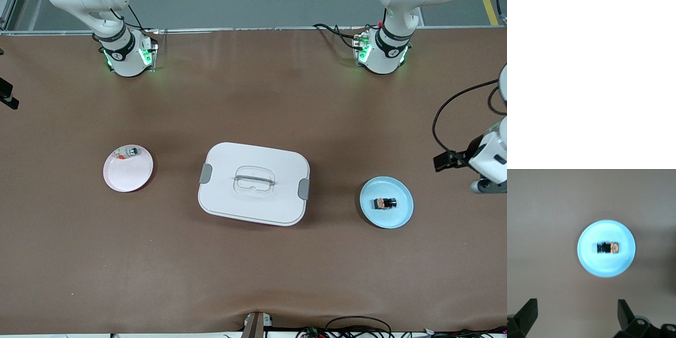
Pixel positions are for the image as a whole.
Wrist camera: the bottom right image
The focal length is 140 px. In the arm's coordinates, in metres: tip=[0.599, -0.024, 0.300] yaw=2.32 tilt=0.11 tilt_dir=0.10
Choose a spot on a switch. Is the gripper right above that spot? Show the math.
Switch: at (608, 247)
Spot straight below the gripper: (589, 257)
Offset right in the picture: about 0.062 m
Offset up in the picture: about 0.035 m
Picture right, in the arm's axes = (cos(yaw), sin(yaw)) = (cos(2.32), sin(2.32)) = (-0.681, 0.732)
Picture up, in the arm's axes = (-sin(yaw), cos(yaw)) = (-0.732, -0.681)
Move = offset right * picture right + offset up * picture up = 0.062 * (-0.681, 0.732) + 0.035 * (-0.732, -0.681) = (-0.068, 0.022) m
Goal = tip + move = (0.599, -0.024) + (-0.068, 0.022) = (0.531, -0.002) m
Distance to move = sqrt((-0.068)^2 + 0.022^2) = 0.071 m
Lined up (within 0.02 m)? 0.071 >= 0.02, so no
